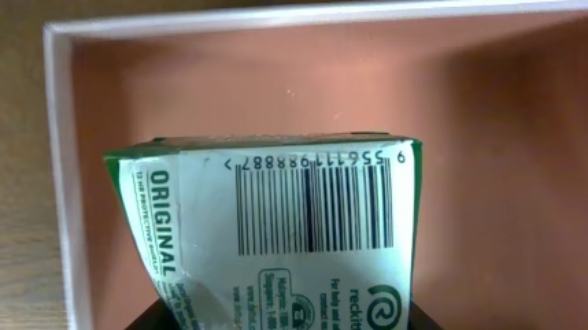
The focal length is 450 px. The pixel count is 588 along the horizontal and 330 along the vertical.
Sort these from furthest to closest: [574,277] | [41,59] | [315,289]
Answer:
1. [41,59]
2. [574,277]
3. [315,289]

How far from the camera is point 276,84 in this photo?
21.8 cm

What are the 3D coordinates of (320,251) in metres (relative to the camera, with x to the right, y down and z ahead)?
(0.004, 0.014, 0.073)

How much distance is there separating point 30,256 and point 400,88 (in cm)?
20.2

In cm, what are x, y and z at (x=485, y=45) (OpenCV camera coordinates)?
(8.6, -5.4, 20.0)

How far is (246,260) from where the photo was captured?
0.239 feet

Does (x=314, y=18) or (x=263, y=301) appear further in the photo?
(x=314, y=18)

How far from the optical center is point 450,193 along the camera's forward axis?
0.23 meters

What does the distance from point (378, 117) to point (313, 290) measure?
159mm

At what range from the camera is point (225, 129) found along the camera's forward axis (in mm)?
218

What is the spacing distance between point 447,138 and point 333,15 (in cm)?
11.6

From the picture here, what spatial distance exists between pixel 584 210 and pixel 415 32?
10.2 cm

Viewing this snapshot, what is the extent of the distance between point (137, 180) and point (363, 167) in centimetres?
3.6

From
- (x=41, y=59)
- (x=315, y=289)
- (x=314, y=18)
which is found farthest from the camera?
(x=41, y=59)

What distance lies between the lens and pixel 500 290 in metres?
0.23

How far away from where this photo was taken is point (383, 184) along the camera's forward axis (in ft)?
0.24

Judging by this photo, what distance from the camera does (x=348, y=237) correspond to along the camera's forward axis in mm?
73

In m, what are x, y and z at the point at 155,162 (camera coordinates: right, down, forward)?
(-0.022, 0.000, 0.071)

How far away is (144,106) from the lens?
0.22 metres

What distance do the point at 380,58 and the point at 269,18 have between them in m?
0.09

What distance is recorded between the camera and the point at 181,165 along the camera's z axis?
0.07 meters

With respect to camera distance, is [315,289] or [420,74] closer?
[315,289]
